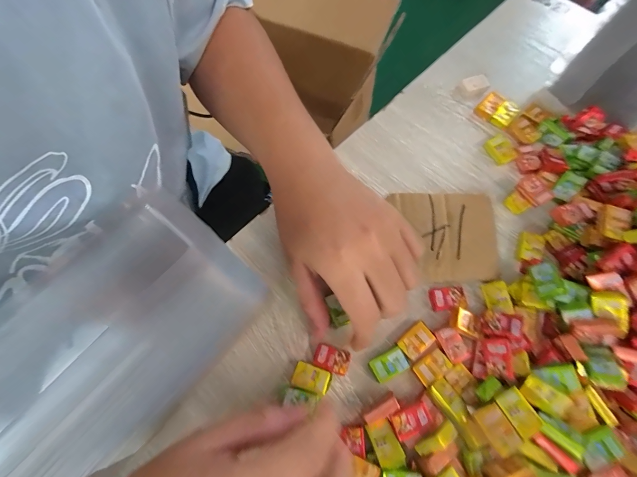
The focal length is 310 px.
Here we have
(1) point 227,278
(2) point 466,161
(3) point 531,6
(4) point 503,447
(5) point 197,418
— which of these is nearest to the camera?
(4) point 503,447

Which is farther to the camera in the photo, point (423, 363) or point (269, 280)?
point (269, 280)

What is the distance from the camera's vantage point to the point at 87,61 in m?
0.186

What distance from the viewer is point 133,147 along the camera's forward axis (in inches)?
9.63

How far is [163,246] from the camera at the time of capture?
0.258 m

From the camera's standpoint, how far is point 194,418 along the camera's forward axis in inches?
8.64

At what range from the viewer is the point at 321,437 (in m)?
0.158

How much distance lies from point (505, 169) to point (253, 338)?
0.888 feet

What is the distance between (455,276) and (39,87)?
304 mm

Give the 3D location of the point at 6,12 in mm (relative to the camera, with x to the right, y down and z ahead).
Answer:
(-153, -112, 151)

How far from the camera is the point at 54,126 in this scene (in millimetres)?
192

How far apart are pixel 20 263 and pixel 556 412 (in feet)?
1.291

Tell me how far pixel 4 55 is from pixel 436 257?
296 millimetres

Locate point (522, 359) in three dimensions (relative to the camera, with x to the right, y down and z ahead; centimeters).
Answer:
(14.7, 8.7, 22.1)

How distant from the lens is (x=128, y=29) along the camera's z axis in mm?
220

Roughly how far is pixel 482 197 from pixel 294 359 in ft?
0.703

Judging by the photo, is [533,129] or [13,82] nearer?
[13,82]

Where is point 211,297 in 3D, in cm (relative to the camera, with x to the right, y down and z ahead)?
(-8.7, 4.8, 25.0)

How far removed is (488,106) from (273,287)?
0.888 feet

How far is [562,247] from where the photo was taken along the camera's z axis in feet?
0.837

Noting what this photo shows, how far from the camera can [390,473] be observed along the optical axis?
0.196 m

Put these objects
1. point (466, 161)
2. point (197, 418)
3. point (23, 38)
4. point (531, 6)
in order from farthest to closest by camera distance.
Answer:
point (531, 6) > point (466, 161) > point (197, 418) > point (23, 38)

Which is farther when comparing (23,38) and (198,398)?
(198,398)
